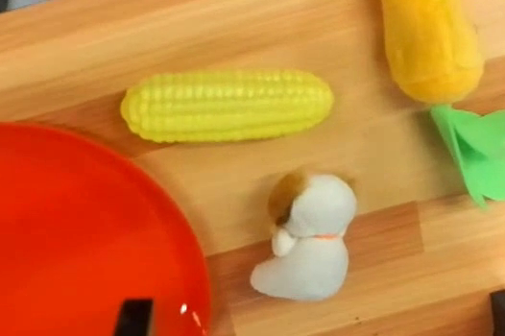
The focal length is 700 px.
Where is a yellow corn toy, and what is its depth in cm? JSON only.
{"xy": [228, 107], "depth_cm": 30.1}
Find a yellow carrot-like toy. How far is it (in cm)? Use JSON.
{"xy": [427, 3], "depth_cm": 28.1}
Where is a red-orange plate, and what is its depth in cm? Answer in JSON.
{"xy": [10, 261], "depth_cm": 34.9}
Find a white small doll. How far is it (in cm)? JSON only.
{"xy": [312, 265], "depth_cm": 32.8}
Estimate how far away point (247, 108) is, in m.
0.302
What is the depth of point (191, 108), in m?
0.300
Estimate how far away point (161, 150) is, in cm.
33.4
